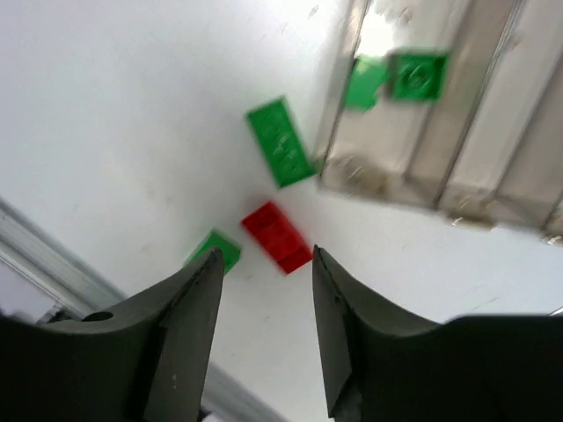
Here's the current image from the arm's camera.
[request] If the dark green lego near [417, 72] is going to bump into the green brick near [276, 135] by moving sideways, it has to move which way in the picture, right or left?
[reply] Left
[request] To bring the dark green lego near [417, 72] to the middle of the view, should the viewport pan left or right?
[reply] Right
